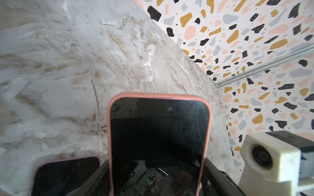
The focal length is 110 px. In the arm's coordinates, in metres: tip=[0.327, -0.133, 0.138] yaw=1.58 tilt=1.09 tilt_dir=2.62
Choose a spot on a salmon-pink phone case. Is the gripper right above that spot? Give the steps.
Salmon-pink phone case: at (109, 132)
Spot straight below the gripper: (154, 167)
Offset right in the image ≈ -0.044 m
Offset up in the image ≈ 0.022 m
Image right, in the arm's axes = (cos(yaw), sin(yaw)) = (cos(1.58), sin(1.58)) = (-0.009, 1.000)
Image up, in the arm's axes = (-sin(yaw), cos(yaw)) = (-1.000, -0.009)
Move = offset right * image right + offset up * image up = -0.044 * (-0.009, 1.000) + 0.022 * (-1.000, -0.009) = (-0.022, -0.044) m
New position = tip + move = (0.327, -0.133) + (-0.022, -0.044) = (0.305, -0.177) m
Length of the move = sqrt((-0.022)^2 + (-0.044)^2) = 0.049 m
Lined up (within 0.02 m)? 0.049 >= 0.02, so no
